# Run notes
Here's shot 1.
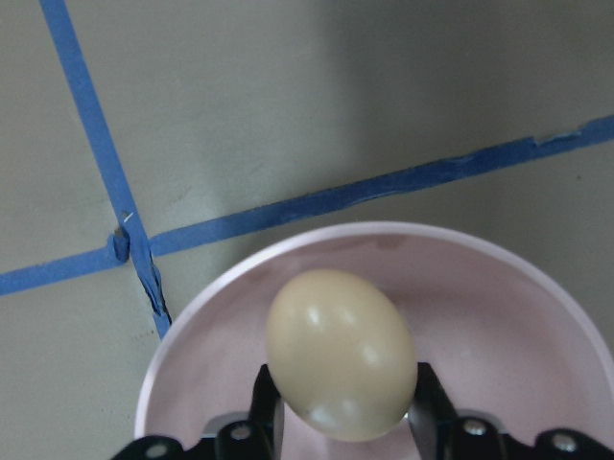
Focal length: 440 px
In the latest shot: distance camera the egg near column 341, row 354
Depth: 13.3 centimetres.
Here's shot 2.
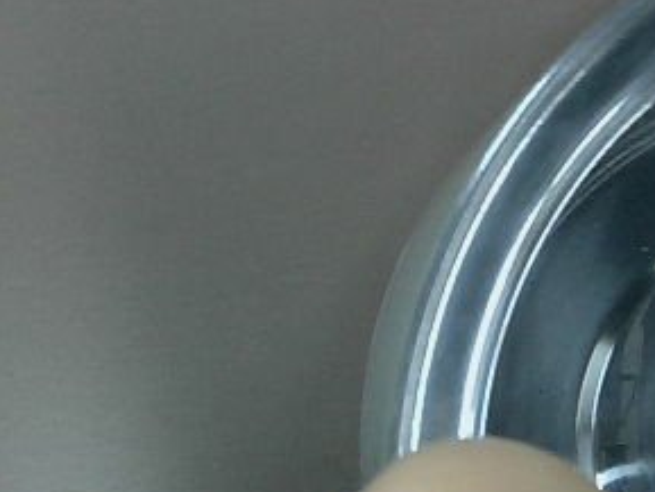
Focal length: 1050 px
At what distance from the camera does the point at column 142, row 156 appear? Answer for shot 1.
Depth: 19.0 centimetres.
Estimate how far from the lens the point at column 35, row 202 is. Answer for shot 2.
The point at column 35, row 202 sits about 33.8 centimetres away.
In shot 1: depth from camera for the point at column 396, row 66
Close to 18.1 centimetres.
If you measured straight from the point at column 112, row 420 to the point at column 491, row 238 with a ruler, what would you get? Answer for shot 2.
Roughly 17.2 centimetres in a straight line.
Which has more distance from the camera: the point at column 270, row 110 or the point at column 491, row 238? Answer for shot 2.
It would be the point at column 270, row 110.
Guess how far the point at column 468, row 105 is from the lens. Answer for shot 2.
Looks like 33.4 centimetres.
